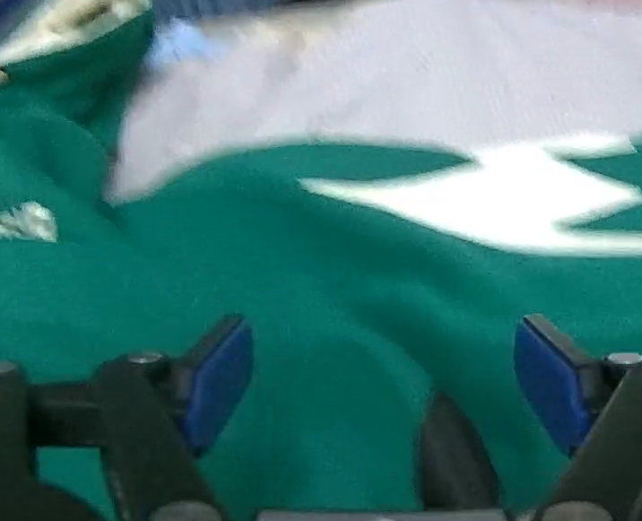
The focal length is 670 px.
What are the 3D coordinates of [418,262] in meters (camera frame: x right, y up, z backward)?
(0.041, -0.001, -0.281)

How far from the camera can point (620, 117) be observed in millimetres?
368

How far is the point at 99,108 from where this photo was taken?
47.6 cm

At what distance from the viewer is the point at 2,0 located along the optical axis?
1.143 meters

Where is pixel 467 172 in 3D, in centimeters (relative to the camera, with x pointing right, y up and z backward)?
(7.4, 4.4, -32.9)

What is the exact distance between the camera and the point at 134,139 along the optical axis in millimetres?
461

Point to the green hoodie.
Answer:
[284,324]

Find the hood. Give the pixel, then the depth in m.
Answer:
(51,55), 0.430 m

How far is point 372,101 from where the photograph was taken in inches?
15.72

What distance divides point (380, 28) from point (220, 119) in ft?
0.425

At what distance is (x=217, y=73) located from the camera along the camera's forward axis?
49.1 cm

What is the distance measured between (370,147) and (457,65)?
4.60 inches

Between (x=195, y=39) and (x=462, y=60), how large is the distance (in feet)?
0.884

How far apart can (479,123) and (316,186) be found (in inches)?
4.67

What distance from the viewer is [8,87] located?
414 millimetres

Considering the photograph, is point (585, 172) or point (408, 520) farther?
point (585, 172)

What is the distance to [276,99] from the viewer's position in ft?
1.416
